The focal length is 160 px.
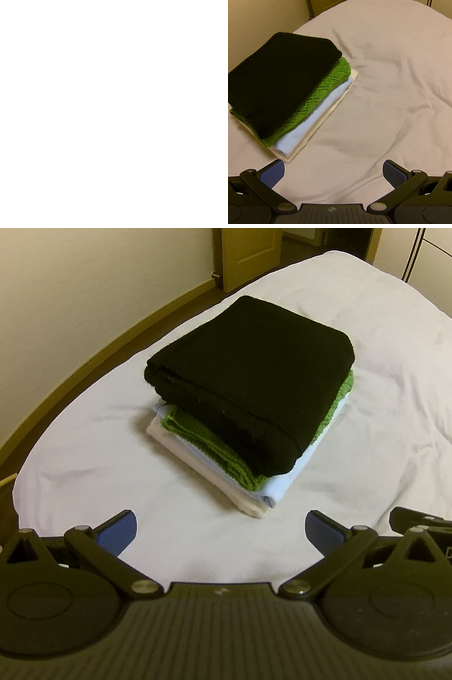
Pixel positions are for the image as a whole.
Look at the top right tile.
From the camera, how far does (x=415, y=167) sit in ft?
1.056

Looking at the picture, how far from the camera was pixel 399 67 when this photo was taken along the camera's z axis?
43.4cm

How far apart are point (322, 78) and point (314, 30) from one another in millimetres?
396

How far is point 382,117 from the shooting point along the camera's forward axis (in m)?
0.385

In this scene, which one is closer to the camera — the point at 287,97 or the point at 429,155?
the point at 287,97

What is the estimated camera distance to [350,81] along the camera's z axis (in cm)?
41.5

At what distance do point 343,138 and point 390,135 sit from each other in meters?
0.116

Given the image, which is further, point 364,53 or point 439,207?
point 364,53

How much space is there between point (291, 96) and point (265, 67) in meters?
0.105

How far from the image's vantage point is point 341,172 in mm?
329

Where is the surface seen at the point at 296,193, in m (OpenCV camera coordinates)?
(-0.097, 0.179, 0.301)

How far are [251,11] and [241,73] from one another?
3.947 ft

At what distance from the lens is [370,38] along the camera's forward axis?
19.88 inches

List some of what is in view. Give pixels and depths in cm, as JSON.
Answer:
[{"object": "green knit", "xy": [321, 88], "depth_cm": 33.1}, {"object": "black garment", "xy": [279, 76], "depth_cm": 29.2}]

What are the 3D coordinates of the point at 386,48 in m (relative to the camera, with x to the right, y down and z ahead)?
(0.153, -0.213, 0.468)

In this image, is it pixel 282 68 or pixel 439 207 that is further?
pixel 282 68

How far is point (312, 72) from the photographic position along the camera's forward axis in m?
0.306

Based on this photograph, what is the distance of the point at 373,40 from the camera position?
498mm
